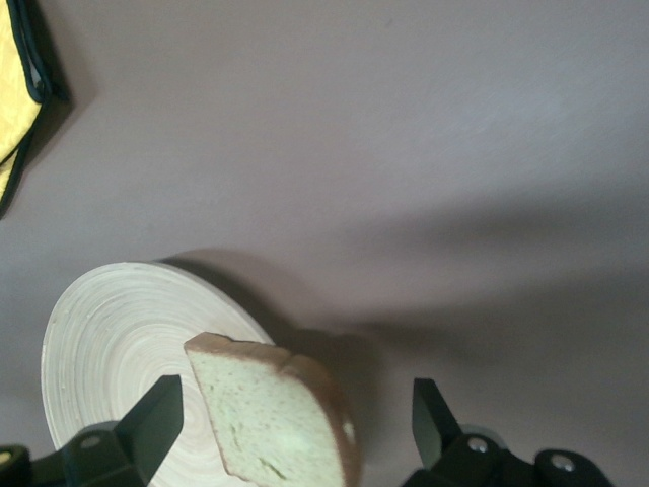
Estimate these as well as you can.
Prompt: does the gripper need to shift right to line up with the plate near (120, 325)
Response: No.

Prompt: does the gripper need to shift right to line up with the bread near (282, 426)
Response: No.

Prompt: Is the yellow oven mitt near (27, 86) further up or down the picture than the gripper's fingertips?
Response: Up.

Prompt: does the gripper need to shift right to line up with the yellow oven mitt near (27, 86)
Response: No.

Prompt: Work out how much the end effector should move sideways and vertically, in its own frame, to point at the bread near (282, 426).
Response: 1.7 cm left / 6.5 cm down.

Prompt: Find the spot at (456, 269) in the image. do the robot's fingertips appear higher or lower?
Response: Lower.

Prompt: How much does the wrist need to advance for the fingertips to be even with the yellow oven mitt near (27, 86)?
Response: 19.8 cm.

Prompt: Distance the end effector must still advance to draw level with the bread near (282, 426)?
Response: 7.8 cm.

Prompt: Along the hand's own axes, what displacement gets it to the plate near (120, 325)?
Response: 17.4 cm left / 3.4 cm down / 18.7 cm forward.

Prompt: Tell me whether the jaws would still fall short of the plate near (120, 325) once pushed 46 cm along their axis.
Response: No.

